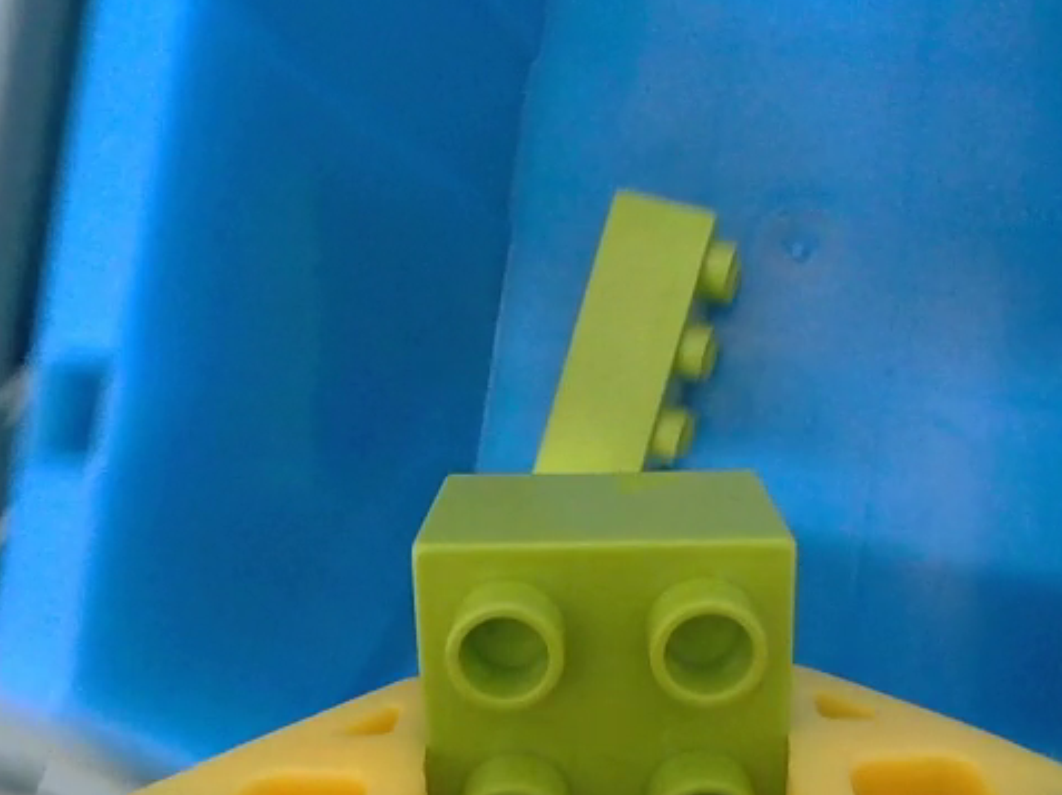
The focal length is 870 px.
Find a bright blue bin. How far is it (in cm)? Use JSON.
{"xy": [1003, 188], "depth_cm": 17.4}
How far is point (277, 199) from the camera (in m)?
0.109
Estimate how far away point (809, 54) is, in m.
0.183
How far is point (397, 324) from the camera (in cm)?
14.7
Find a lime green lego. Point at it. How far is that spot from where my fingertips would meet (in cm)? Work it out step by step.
Where the fingertips would meet: at (602, 717), depth ≈ 9.3 cm
Lime green lego: at (606, 611), depth ≈ 6.7 cm
Ahead = object depth - fingertip depth = 6.7 - 9.3 = -2.6 cm
Right of the fingertips ≈ 0.0 cm
Down from the fingertips ≈ -1.8 cm
Distance = √(ahead² + right² + down²) = √((-2.6)² + 0.0² + (-1.8)²) = 3.2 cm
